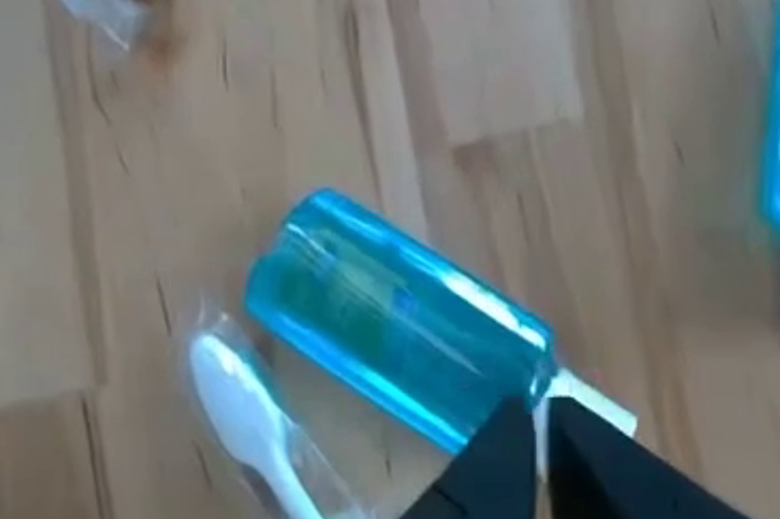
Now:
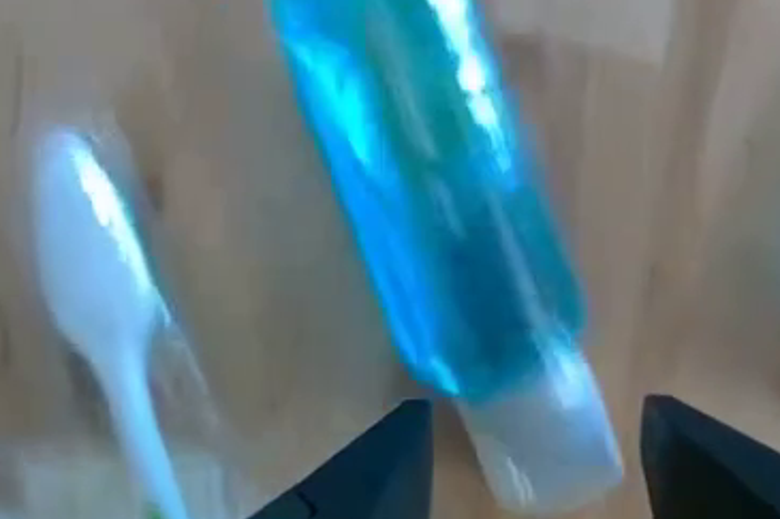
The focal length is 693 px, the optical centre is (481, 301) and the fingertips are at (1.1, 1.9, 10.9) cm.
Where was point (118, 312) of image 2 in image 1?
[261, 430]
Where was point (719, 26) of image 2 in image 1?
[616, 67]
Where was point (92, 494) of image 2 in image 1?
out of view
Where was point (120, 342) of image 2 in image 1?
[270, 450]
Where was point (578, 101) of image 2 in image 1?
[531, 170]
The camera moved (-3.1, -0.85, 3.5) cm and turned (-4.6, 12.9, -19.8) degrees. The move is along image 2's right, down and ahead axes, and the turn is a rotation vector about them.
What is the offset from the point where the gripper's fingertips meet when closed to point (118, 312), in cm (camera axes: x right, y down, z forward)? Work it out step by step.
In image 1: (261, 430)
Lens distortion: small
Corrected for the turn = (261, 430) rotated by (4.6, -12.9, 19.8) degrees = (53, 266)
Disparity in x = 53 − 118 = -65 px
Pixels from centre = 53 − 481 = -428 px
Depth = (focal length × move right − pixels from centre × move ahead) ÷ disparity = (693 × (-3.1) − (-428) × 3.5) ÷ (-65) = (-2148.3 − (-1498)) ÷ (-65) = -650.3 ÷ (-65) = 10.0 cm
Right of the camera = (x − centre x) × depth ÷ focal length = (118 − 481) × 10.0 ÷ 693 = -5.2 cm
Down from the camera = (y − centre y) × depth ÷ focal length = (312 − 301) × 10.0 ÷ 693 = 0.2 cm
Offset = (right, down, depth) − fingertips = (-5.2, 0.2, 10.0) − (1.1, 1.9, 10.9) = (-6.3, -1.7, -0.9) cm
Is that point where the fingertips would close? no
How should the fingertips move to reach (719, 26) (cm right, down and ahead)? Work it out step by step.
In image 1: (616, 67)
Lens distortion: small
Corrected for the turn = (616, 67) rotated by (4.6, -12.9, 19.8) degrees = (543, 46)
Disparity in x = 543 − 719 = -176 px
Pixels from centre = 543 − 481 = 62 px
Depth = (focal length × move right − pixels from centre × move ahead) ÷ disparity = (693 × (-3.1) − 62 × 3.5) ÷ (-176) = (-2148.3 − 217) ÷ (-176) = -2365.3 ÷ (-176) = 13.4 cm
Right of the camera = (x − centre x) × depth ÷ focal length = (719 − 481) × 13.4 ÷ 693 = 4.6 cm
Down from the camera = (y − centre y) × depth ÷ focal length = (26 − 301) × 13.4 ÷ 693 = -5.3 cm
Offset = (right, down, depth) − fingertips = (4.6, -5.3, 13.4) − (1.1, 1.9, 10.9) = (3.5, -7.2, 2.5) cm
Is that point where the fingertips would close? no
